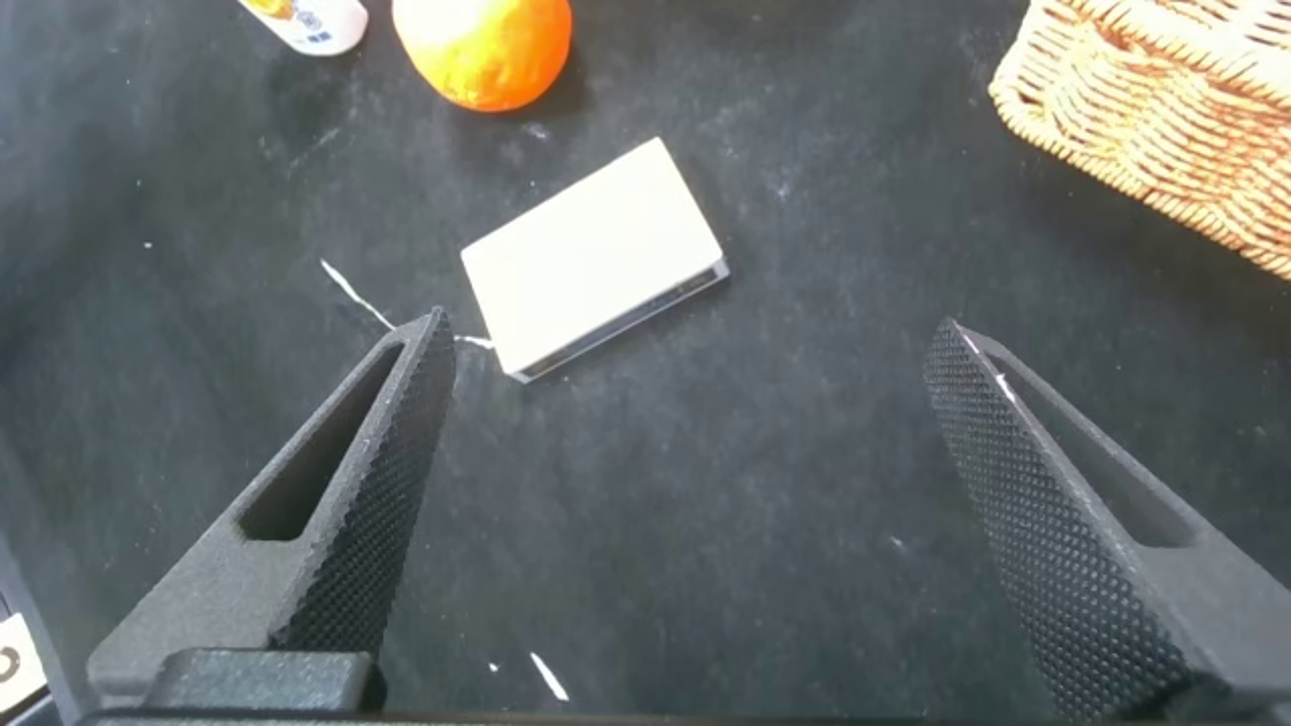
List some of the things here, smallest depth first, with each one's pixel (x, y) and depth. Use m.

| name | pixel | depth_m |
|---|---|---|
| wicker basket | [1183, 107] | 0.184 |
| white box | [626, 243] | 0.259 |
| orange fruit | [481, 55] | 0.266 |

